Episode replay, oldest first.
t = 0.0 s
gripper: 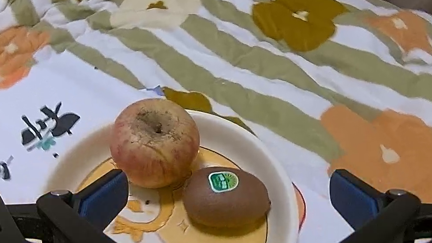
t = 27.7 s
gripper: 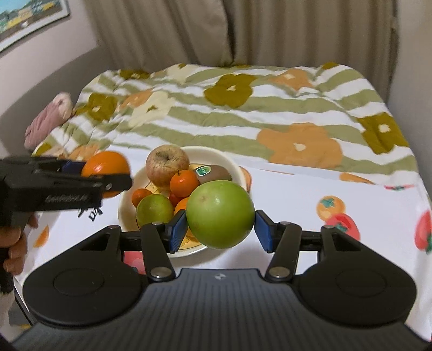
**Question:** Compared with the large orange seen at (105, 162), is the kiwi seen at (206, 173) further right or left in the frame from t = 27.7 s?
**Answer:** right

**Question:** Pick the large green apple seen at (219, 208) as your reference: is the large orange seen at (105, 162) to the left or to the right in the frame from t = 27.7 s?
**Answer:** left

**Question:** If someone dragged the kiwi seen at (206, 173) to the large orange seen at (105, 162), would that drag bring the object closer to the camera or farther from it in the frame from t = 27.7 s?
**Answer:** closer

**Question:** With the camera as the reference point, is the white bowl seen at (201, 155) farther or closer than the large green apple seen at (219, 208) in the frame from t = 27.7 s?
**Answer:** farther

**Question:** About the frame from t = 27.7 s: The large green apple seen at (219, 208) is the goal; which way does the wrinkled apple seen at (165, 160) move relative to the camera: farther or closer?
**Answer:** closer

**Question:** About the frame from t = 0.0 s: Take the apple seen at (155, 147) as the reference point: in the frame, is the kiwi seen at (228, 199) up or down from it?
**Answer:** down

